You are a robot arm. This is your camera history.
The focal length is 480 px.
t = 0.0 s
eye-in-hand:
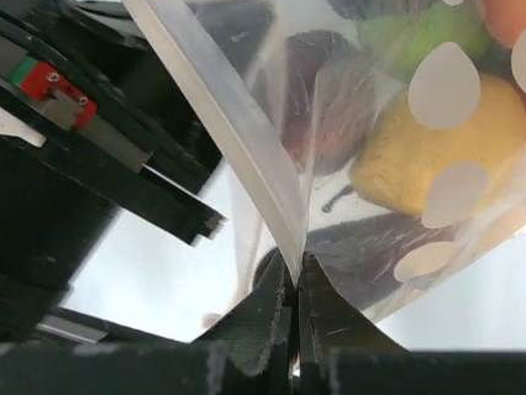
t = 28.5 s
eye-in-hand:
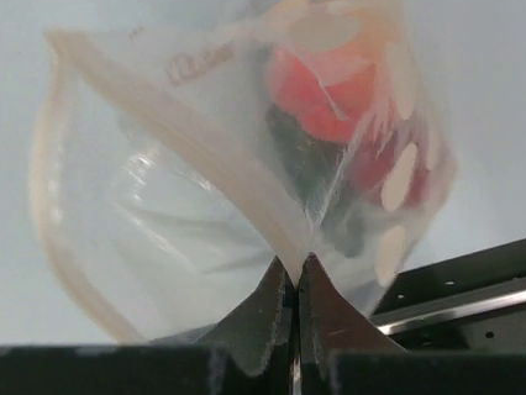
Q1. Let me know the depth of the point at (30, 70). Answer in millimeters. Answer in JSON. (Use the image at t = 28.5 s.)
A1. {"answer_mm": 442}

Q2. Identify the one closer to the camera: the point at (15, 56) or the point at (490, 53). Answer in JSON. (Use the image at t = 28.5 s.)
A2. {"answer": "point at (490, 53)"}

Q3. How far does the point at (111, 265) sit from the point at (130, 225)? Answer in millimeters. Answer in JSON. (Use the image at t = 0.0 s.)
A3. {"answer_mm": 76}

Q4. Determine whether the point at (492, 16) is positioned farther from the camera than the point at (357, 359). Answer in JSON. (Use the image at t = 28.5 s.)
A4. {"answer": true}

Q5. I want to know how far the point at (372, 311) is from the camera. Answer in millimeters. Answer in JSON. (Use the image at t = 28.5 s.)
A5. {"answer_mm": 422}

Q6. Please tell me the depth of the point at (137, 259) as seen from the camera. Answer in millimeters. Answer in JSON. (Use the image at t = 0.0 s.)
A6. {"answer_mm": 546}

